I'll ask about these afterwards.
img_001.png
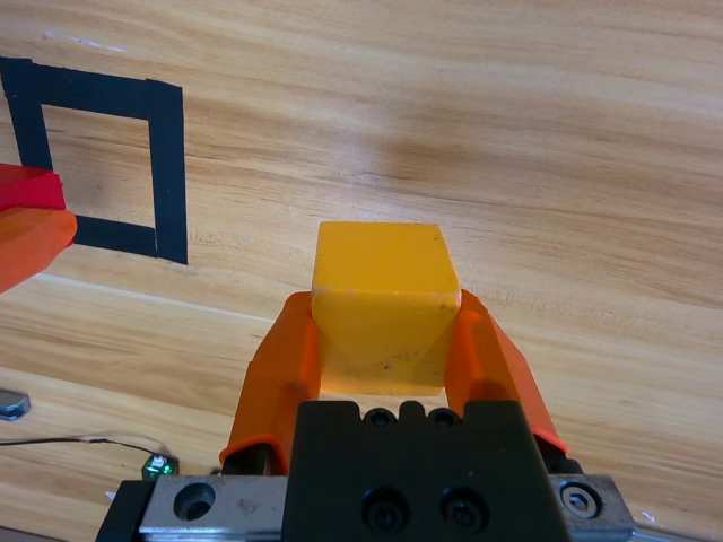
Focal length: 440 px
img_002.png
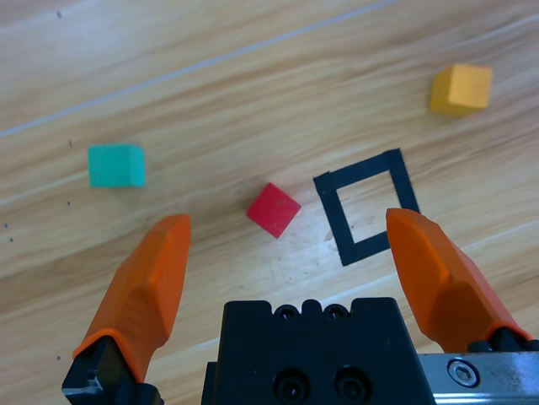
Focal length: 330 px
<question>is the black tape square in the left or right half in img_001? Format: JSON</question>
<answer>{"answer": "left"}</answer>
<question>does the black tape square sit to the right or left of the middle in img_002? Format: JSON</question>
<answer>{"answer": "right"}</answer>
